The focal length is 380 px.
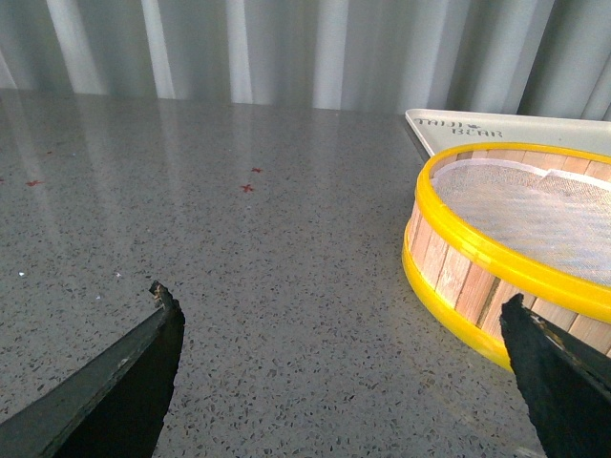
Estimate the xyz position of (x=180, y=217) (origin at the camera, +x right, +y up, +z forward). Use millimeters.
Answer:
(-111, 16, 341)

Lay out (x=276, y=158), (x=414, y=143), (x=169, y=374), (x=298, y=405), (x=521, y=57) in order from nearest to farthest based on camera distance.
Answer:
1. (x=169, y=374)
2. (x=298, y=405)
3. (x=276, y=158)
4. (x=414, y=143)
5. (x=521, y=57)

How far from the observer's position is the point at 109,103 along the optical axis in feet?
2.151

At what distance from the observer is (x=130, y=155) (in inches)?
17.98

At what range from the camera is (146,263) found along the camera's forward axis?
0.281m

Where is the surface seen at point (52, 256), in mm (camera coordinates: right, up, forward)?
(-190, -16, 284)

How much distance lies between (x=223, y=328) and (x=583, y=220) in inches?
11.66

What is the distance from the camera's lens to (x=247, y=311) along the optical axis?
245 millimetres

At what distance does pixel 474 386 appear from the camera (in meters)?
0.205

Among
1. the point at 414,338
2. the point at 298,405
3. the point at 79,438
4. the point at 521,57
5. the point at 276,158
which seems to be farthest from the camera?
the point at 521,57

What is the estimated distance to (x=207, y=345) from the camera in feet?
0.721

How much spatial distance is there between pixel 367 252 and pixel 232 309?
11.9cm

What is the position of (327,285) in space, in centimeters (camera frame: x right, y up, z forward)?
(1.6, -3.6, 27.0)

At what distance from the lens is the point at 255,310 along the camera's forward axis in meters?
0.246

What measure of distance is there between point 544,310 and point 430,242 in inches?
2.97

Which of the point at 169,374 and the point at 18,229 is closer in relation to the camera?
the point at 169,374

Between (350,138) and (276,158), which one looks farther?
(350,138)

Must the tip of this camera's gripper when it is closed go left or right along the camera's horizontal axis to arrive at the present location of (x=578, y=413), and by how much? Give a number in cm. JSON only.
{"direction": "right", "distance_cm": 4.6}

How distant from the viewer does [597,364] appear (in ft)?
0.244

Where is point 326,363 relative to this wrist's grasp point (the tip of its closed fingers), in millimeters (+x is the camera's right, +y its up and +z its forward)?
(3, -51, 112)

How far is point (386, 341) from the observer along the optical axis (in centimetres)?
23.0

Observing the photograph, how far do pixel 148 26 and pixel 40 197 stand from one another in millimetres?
401

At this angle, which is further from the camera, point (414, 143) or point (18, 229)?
point (414, 143)

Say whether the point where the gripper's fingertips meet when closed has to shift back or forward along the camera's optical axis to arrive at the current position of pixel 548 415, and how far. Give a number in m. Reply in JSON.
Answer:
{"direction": "back", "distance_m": 0.019}

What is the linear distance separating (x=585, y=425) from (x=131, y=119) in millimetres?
639

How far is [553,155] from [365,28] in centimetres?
40.5

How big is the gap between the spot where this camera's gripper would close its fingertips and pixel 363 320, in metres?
0.148
